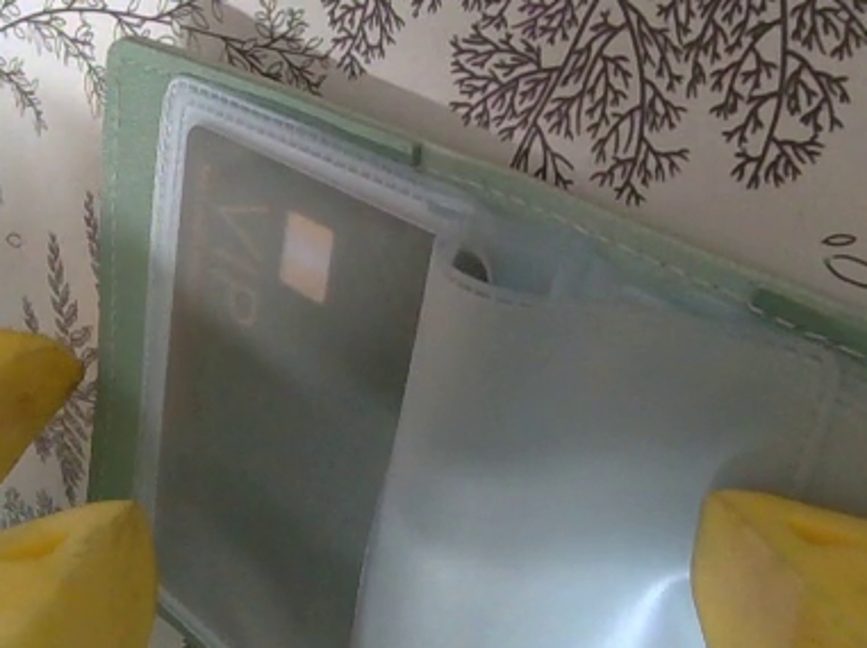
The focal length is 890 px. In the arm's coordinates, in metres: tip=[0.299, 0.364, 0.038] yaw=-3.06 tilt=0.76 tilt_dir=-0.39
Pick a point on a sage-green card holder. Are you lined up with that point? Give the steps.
Sage-green card holder: at (426, 405)
Spot straight below the gripper: (487, 500)
Offset right in the picture ≈ -0.008 m
Offset up in the picture ≈ 0.010 m
Picture right, in the arm's axes = (cos(yaw), sin(yaw)) = (cos(-3.06), sin(-3.06)) = (-0.997, -0.082)
Picture up, in the arm's axes = (-sin(yaw), cos(yaw)) = (0.082, -0.997)
Move = offset right * picture right + offset up * picture up = -0.008 * (-0.997, -0.082) + 0.010 * (0.082, -0.997) = (0.009, -0.009) m
New position = tip + move = (0.299, 0.364) + (0.009, -0.009) = (0.308, 0.355) m
Length of the move = sqrt(0.009^2 + (-0.009)^2) = 0.013 m
Lined up (within 0.02 m)? 0.013 < 0.02, so yes
